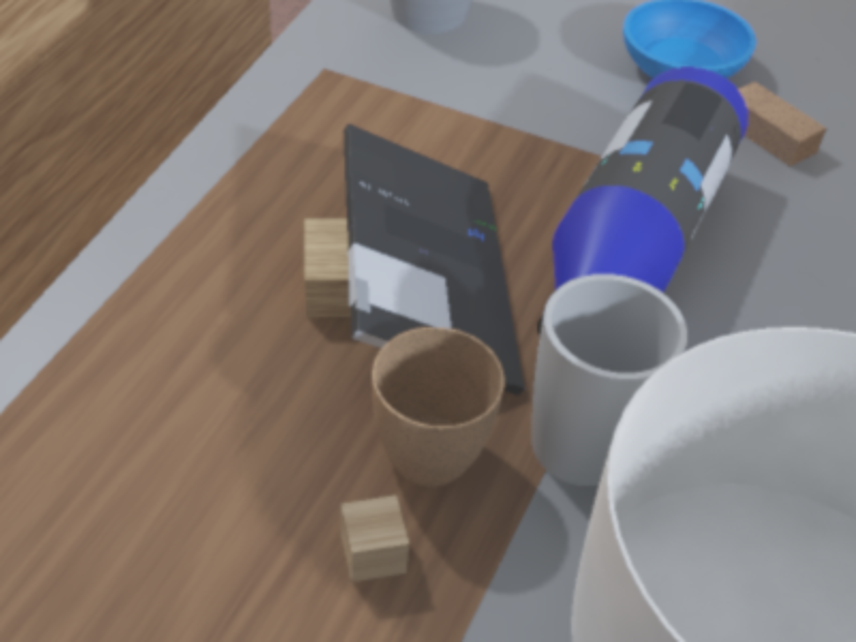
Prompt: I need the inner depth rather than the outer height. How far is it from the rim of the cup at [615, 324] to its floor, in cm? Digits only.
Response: 8

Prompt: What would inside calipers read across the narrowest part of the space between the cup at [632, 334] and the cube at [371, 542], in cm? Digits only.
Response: 8

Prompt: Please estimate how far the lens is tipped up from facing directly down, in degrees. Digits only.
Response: 43

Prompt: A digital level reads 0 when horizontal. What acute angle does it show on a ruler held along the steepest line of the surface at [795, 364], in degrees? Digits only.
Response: 89

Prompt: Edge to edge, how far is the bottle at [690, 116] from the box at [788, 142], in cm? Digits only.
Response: 3

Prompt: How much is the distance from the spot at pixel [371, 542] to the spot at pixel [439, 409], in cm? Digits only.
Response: 9

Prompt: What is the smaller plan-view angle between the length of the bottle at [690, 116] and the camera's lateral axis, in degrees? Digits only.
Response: 64

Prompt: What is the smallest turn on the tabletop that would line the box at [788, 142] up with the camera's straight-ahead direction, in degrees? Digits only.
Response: 41

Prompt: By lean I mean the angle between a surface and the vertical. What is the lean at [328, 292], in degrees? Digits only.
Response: 0

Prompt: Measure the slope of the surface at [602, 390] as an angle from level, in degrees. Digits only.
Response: 89

